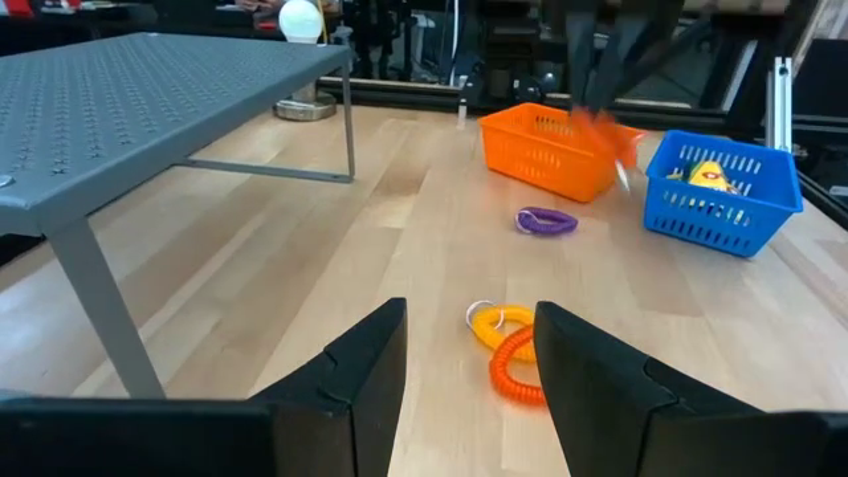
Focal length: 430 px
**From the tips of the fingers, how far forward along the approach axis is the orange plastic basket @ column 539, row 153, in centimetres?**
About 36.5 centimetres

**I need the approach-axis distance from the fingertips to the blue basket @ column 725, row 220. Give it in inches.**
About 9.5 inches

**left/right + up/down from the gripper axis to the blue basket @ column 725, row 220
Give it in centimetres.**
23.6 centimetres to the right, 4.8 centimetres down

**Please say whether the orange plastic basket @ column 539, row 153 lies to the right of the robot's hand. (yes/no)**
Yes

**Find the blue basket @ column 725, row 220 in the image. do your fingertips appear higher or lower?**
Lower

